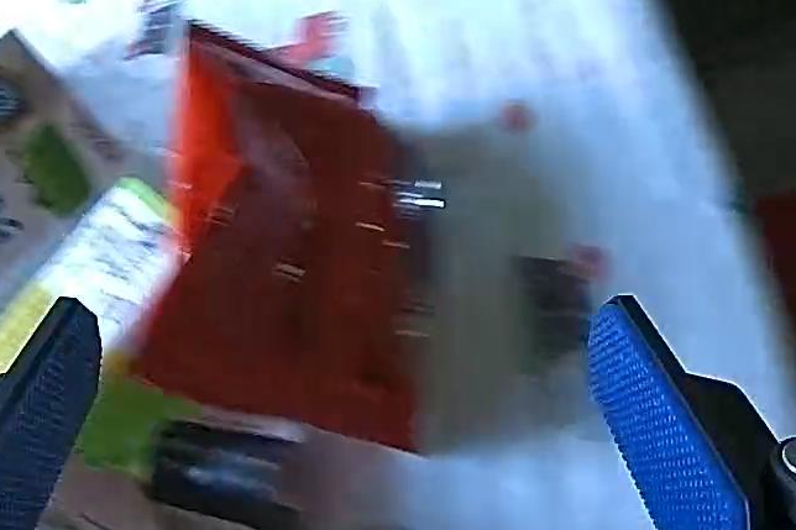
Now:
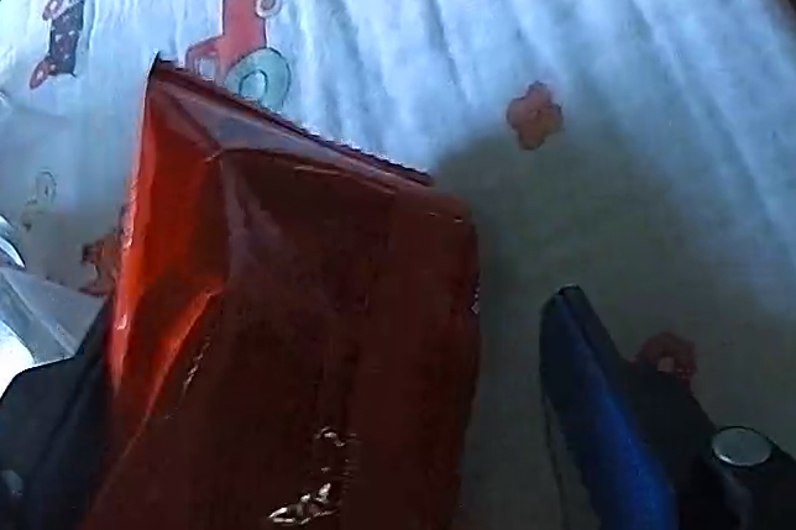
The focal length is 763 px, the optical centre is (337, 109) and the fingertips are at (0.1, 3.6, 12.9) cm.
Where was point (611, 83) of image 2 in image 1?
[568, 103]
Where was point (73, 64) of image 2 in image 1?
[166, 48]
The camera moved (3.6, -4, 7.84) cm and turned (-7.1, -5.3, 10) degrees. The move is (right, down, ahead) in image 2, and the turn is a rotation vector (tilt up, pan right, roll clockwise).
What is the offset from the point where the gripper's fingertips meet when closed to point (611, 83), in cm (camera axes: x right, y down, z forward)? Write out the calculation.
Match in image 1: (568, 103)
Lens distortion: small
Without the rotation = (568, 103) rotated by (7.1, 5.3, -10) degrees = (637, -42)
Disparity in y = -42 - 83 = -125 px
Pixels from centre = -42 - 109 = -151 px
Depth = (focal length * move down - pixels from centre * move ahead) / disparity = (763 * (-4) - (-151) * 7.84) / (-125) = (-3052 - (-1183.84)) / (-125) = -1868.16 / (-125) = 14.9 cm
Right of the camera: about 5.6 cm
Down from the camera: about -0.5 cm
From the fingertips = (right, down, depth) - fingertips = (5.6, -0.5, 14.9) - (0.1, 3.6, 12.9) = (5.5, -4.1, 2.0) cm
Would the fingertips close on that exact spot? no
